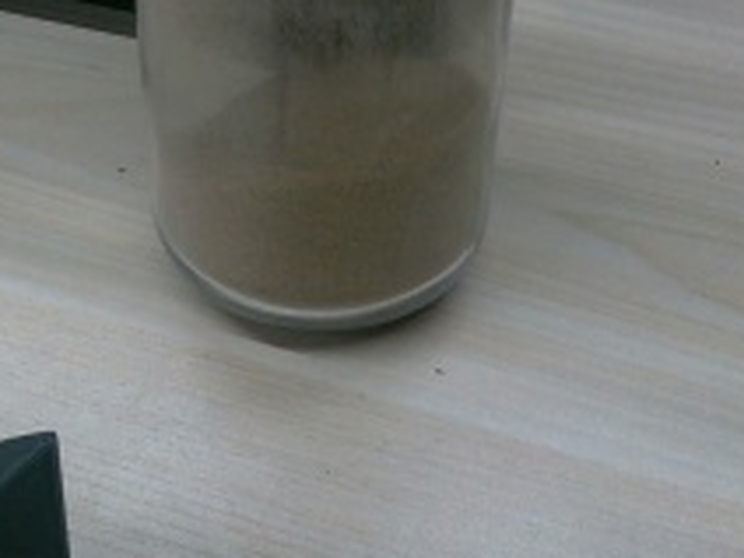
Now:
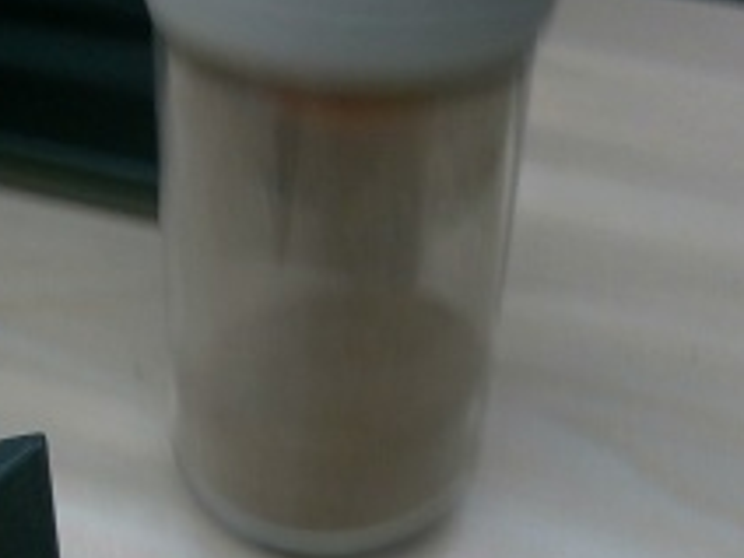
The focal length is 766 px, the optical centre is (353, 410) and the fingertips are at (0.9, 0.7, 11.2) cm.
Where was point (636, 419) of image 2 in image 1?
[653, 221]
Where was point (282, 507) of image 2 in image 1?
[272, 283]
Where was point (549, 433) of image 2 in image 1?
[559, 228]
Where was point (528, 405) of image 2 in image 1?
[536, 202]
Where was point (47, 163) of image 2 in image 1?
out of view
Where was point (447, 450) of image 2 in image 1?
[448, 220]
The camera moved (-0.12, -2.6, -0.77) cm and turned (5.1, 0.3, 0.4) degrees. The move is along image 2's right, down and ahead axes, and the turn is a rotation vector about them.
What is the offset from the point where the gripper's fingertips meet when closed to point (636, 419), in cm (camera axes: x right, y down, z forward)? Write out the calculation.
Same point in image 1: (653, 221)
Lens distortion: small
With the camera's turn undone = (653, 221) rotated by (-5.1, -0.3, -0.4) degrees = (642, 290)
Shift in y = 290 − 419 = -129 px
Pixels from centre = 290 − 410 = -120 px
Depth = (focal length × move down − pixels from centre × move ahead) / shift = (766 × (-2.6) − (-120) × (-0.77)) / (-129) = (-1991.6 − 92.4) / (-129) = -2084 / (-129) = 16.2 cm
Right of the camera = (x − centre x) × depth / focal length = (636 − 353) × 16.2 / 766 = 6.0 cm
Down from the camera = (y − centre y) × depth / focal length = (419 − 410) × 16.2 / 766 = 0.2 cm
Offset = (right, down, depth) − fingertips = (6.0, 0.2, 16.2) − (0.9, 0.7, 11.2) = (5.1, -0.5, 5.0) cm
Between the fingers? no
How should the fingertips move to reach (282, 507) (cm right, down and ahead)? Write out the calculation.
Same point in image 1: (272, 283)
Lens distortion: small
With the camera's turn undone = (272, 283) rotated by (-5.1, -0.3, -0.4) degrees = (268, 353)
Shift in y = 353 − 507 = -154 px
Pixels from centre = 353 − 410 = -57 px
Depth = (focal length × move down − pixels from centre × move ahead) / shift = (766 × (-2.6) − (-57) × (-0.77)) / (-154) = (-1991.6 − 43.89) / (-154) = -2035.49 / (-154) = 13.2 cm
Right of the camera = (x − centre x) × depth / focal length = (282 − 353) × 13.2 / 766 = -1.2 cm
Down from the camera = (y − centre y) × depth / focal length = (507 − 410) × 13.2 / 766 = 1.7 cm
Offset = (right, down, depth) − fingertips = (-1.2, 1.7, 13.2) − (0.9, 0.7, 11.2) = (-2.1, 1.0, 2.0) cm
Between the fingers? no
